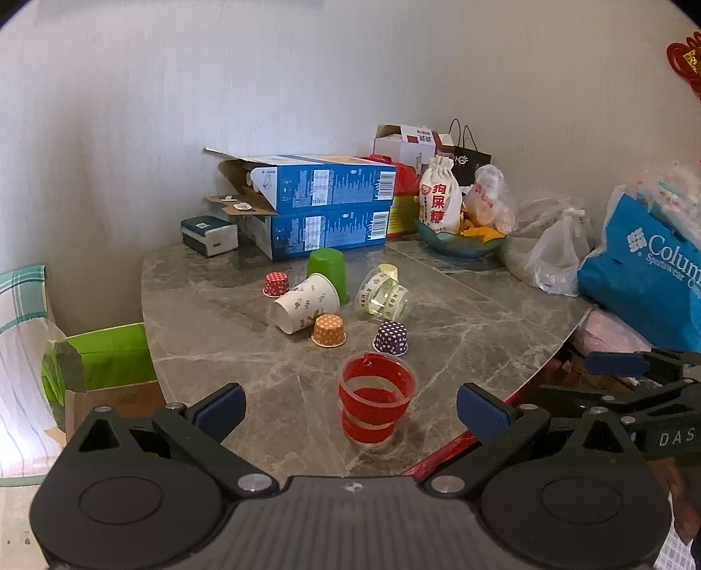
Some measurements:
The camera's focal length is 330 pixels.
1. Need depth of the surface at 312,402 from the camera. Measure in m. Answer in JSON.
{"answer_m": 0.353}
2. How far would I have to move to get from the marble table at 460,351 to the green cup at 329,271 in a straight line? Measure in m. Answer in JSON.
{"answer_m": 0.232}
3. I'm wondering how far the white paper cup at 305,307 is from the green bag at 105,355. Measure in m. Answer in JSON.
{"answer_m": 0.330}
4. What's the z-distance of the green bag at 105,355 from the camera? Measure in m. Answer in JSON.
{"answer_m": 0.401}
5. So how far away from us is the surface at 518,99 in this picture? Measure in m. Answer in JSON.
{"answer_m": 0.840}
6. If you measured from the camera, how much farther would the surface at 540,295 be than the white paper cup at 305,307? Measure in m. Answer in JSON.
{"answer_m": 0.192}
